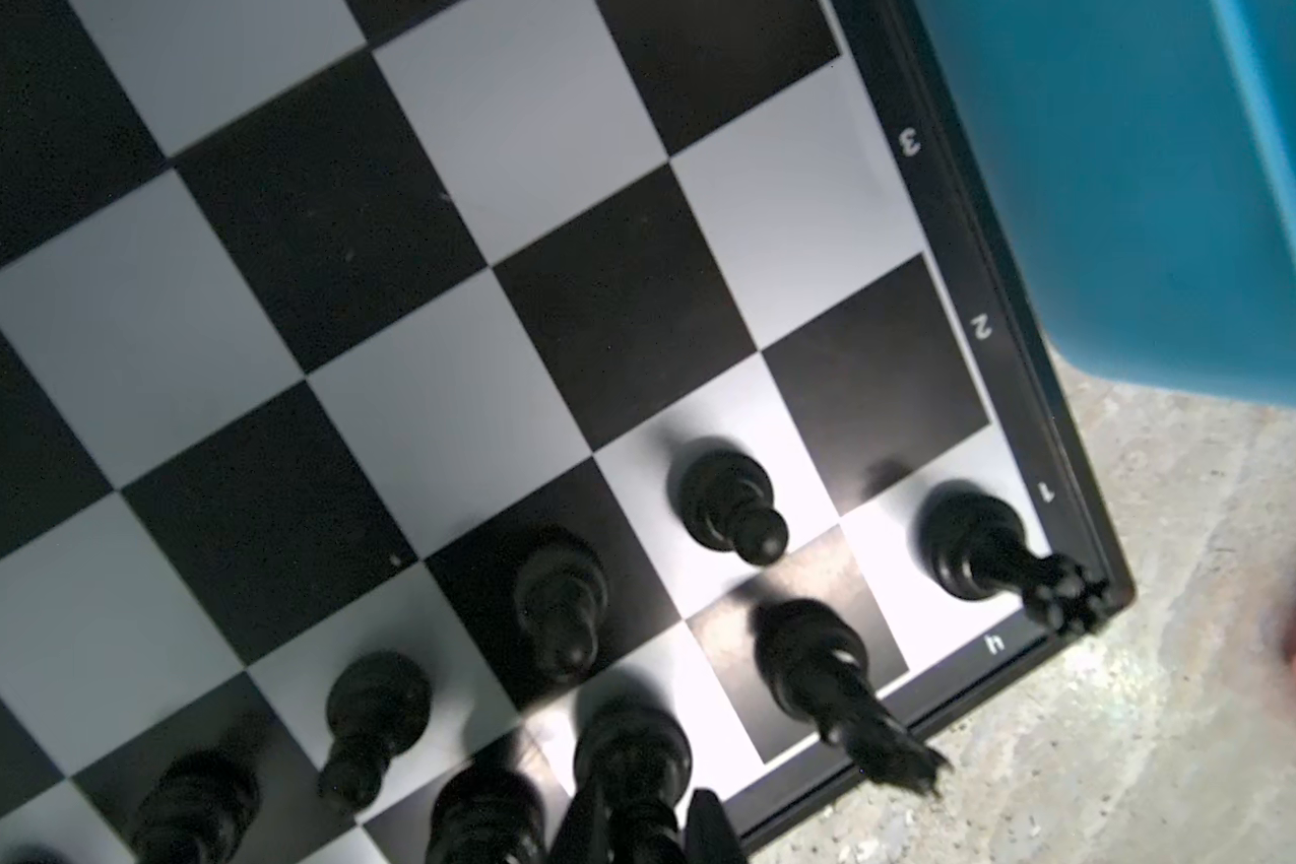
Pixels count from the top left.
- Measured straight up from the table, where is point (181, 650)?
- Its height is 1.7 cm.
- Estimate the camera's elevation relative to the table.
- The camera is at 12.5 cm.
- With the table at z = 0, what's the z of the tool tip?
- The tips are 4.2 cm up.
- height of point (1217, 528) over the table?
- It's 0.0 cm up.
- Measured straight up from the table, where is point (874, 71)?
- It's 1.6 cm up.
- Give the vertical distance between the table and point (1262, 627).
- It's 0.0 cm up.
